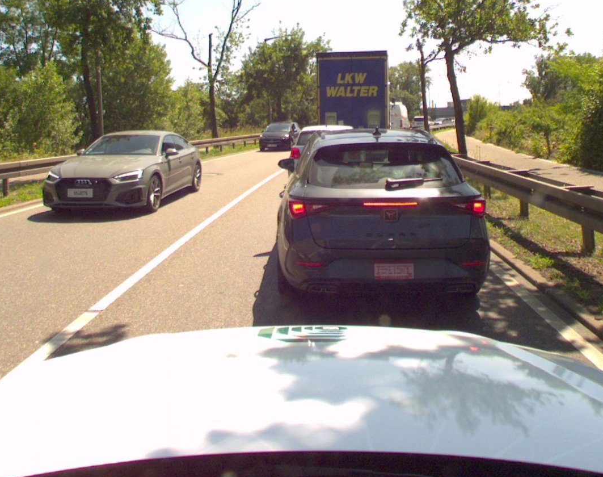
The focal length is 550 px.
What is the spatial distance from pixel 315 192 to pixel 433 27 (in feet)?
40.7

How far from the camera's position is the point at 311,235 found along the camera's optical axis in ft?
13.4

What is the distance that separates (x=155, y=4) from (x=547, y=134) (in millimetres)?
15204

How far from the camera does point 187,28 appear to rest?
25136 millimetres

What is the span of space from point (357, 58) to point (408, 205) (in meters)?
16.3

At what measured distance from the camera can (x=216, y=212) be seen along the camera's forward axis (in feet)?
31.2

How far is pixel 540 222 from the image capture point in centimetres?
729

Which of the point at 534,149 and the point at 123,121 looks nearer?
the point at 534,149

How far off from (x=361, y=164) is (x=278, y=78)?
3483 cm

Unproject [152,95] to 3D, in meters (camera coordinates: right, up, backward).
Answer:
(-8.05, 7.52, -28.68)

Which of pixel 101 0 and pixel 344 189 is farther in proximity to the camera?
pixel 101 0

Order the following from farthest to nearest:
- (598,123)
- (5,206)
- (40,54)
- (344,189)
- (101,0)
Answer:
1. (40,54)
2. (101,0)
3. (598,123)
4. (5,206)
5. (344,189)

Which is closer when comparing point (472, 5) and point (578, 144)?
point (472, 5)

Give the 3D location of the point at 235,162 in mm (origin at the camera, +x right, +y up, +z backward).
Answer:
(-2465, 2779, -20256)

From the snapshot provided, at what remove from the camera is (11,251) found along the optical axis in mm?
6763

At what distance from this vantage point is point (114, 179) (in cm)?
965

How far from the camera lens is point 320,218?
4.11m

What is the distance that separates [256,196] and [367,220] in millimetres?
7534

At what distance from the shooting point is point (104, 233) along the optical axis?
7815mm

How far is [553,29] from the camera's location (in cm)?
1430

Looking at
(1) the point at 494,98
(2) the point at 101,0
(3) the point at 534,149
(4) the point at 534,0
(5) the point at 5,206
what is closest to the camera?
(5) the point at 5,206

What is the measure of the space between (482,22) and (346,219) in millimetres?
11545

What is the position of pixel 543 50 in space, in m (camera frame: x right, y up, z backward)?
(6.00, 4.54, -13.01)
